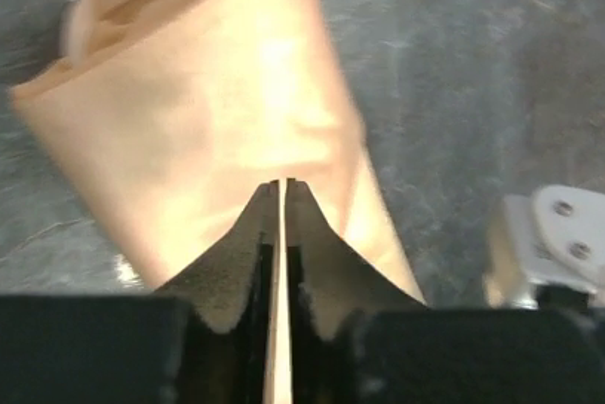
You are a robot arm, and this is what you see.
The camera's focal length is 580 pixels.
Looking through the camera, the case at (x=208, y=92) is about 15.7 cm away.
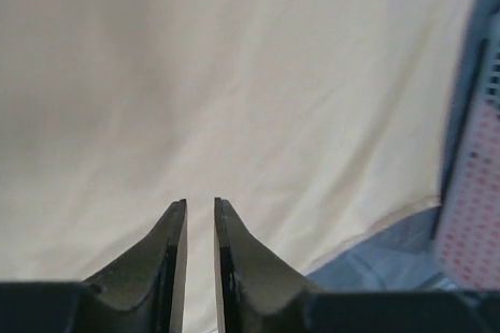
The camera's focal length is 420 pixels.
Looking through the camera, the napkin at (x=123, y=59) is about 17.5 cm away.
